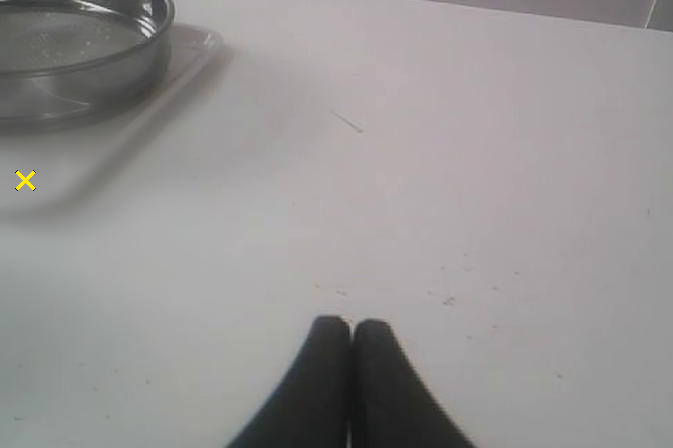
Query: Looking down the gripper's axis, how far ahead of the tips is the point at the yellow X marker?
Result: around 0.282m
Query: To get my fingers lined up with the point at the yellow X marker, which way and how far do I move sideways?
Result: 0.190m left
